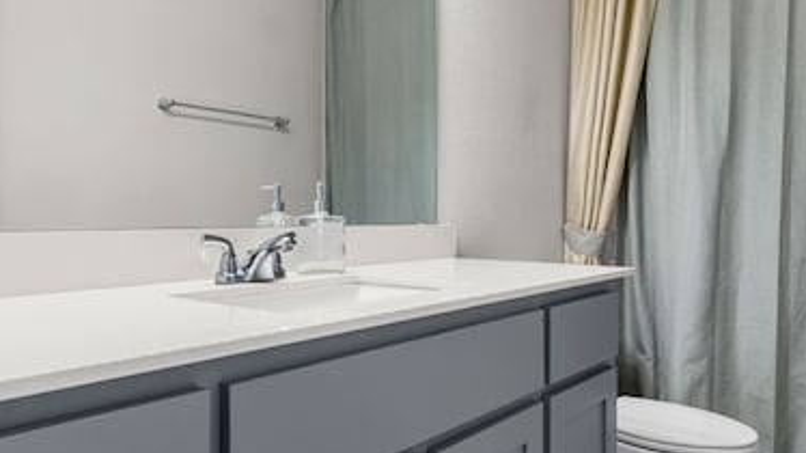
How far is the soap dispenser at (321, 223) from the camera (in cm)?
143.7
